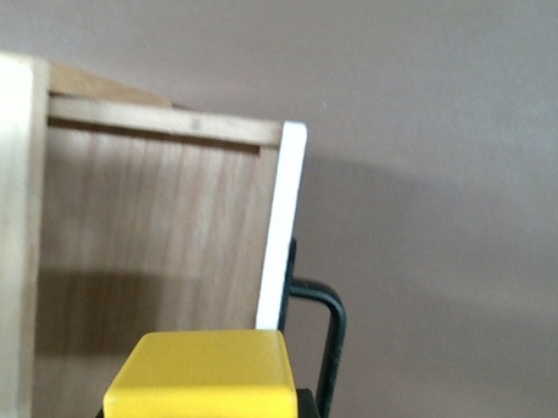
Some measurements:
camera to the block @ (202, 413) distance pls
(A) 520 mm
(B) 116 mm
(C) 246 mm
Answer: B
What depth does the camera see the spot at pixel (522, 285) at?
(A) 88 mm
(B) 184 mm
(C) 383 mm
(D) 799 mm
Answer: C
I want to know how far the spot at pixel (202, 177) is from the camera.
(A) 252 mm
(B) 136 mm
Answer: A
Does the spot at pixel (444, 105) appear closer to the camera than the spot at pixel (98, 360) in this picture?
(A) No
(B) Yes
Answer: A
